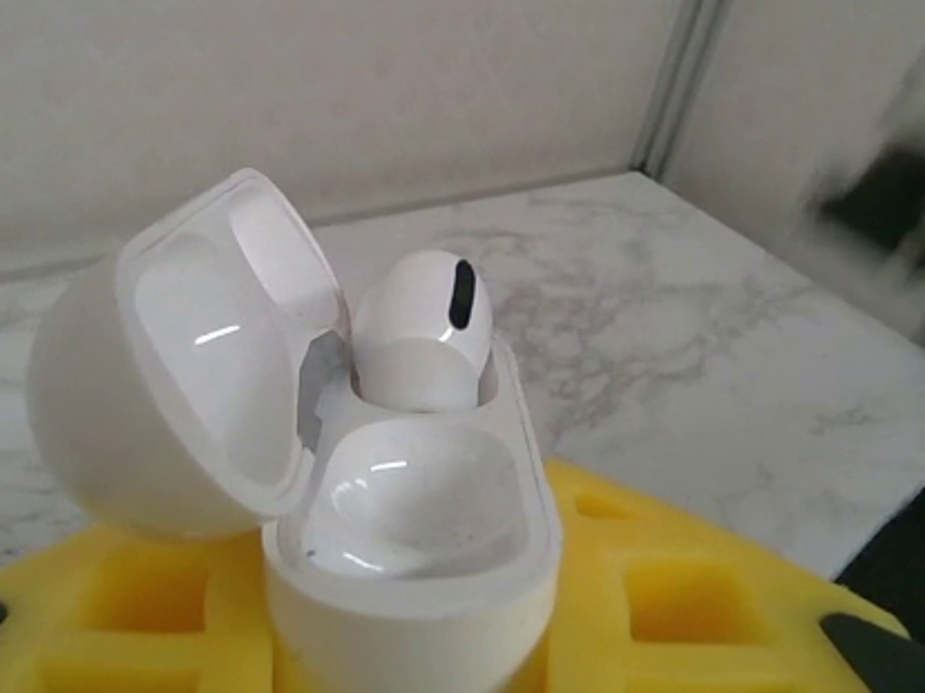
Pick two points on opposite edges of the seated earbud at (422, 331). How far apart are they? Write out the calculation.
Physical size ≈ 1.4 cm
Opposite edges: (354, 331), (490, 331)
Apparent size = 490 - 354 = 136 px
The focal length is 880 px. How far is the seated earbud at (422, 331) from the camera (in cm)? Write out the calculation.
Distance from the camera = focal length · physical size / apparent size = 880 · 1.4 / 136 = 9.1 cm
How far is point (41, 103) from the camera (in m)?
0.561
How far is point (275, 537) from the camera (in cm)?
6.3
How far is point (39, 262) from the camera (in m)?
0.609
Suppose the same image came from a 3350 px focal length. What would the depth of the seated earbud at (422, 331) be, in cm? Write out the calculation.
Distance from the camera = focal length · physical size / apparent size = 3350 · 1.4 / 136 = 34.5 cm
